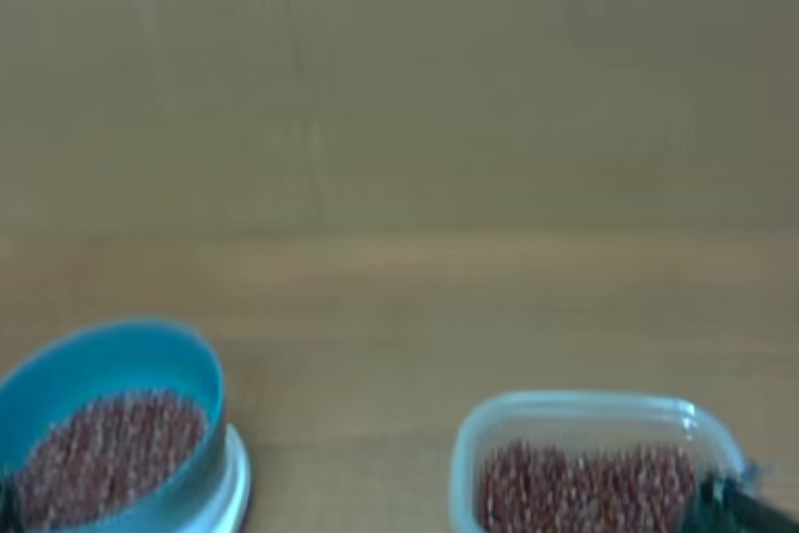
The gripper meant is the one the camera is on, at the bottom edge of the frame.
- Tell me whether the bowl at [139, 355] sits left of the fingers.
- yes
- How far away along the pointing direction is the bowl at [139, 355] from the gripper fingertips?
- ~348 mm
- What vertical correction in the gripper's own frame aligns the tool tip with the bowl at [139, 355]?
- down by 196 mm
